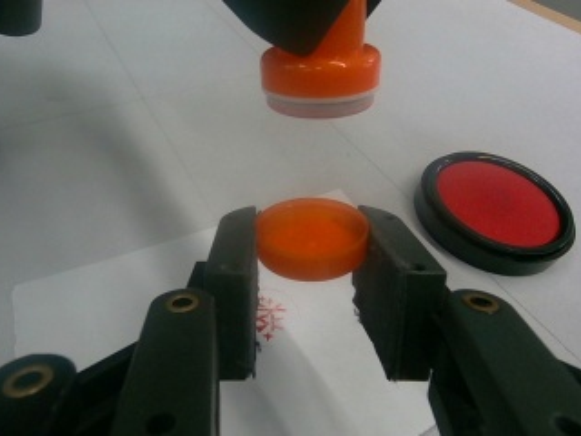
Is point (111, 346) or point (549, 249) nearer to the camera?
point (111, 346)

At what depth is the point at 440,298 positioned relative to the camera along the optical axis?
0.07 metres

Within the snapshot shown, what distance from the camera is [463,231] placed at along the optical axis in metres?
0.17

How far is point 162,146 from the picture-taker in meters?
0.20

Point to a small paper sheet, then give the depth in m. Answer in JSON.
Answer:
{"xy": [113, 291], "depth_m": 0.146}

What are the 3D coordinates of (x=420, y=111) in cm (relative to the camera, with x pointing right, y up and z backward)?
(8.2, 6.7, -25.3)

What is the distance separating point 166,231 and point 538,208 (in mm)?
168

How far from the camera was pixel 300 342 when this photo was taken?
0.464ft

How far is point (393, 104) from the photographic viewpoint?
0.26 m

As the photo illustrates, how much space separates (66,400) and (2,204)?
154 mm

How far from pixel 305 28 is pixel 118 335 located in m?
0.12

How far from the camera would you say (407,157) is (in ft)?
0.72

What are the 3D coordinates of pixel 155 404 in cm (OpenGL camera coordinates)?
(-1.6, -2.2, -4.5)

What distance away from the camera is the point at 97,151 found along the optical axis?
0.20 meters

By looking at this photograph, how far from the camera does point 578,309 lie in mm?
165

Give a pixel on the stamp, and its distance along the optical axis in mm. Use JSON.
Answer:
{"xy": [322, 69], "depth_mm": 78}

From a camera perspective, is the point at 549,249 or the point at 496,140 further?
the point at 496,140

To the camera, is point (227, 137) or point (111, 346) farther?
point (227, 137)

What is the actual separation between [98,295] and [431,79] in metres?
0.25
